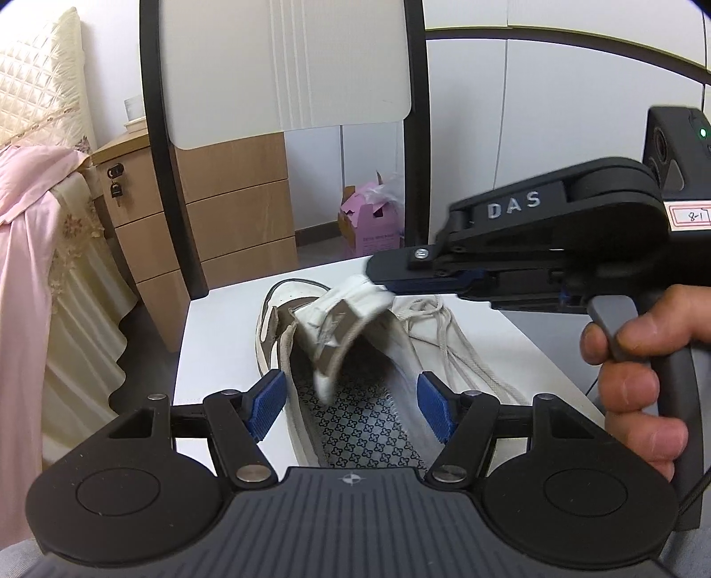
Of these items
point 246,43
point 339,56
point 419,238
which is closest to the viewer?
point 246,43

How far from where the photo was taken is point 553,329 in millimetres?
542

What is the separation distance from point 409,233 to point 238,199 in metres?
0.399

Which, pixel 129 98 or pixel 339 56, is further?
pixel 129 98

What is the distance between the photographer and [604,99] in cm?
30.8

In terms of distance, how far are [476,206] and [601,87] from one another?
0.447 m

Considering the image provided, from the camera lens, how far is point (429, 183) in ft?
1.420

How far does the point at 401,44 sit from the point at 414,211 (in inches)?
9.34

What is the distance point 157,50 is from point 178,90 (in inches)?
2.45

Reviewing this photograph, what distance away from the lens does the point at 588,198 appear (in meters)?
0.082

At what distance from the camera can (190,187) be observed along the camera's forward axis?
60.8cm

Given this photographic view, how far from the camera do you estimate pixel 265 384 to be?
119 mm

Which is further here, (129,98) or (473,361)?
(129,98)

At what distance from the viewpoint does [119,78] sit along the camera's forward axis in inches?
26.17

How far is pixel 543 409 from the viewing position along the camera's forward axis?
0.079 m

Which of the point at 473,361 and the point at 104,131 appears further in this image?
the point at 104,131

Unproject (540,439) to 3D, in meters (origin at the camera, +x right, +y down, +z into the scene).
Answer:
(0.045, 0.034, 0.065)

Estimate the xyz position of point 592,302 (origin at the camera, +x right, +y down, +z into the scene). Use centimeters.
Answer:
(10.4, 0.2, 11.6)

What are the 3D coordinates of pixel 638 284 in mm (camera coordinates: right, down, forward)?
(119, -5, 100)

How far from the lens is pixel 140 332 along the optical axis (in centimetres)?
88.7

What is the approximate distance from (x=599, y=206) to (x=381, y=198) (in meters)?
0.825

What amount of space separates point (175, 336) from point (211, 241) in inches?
11.24

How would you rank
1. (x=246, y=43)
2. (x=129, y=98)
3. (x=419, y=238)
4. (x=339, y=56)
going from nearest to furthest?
(x=246, y=43) → (x=339, y=56) → (x=419, y=238) → (x=129, y=98)
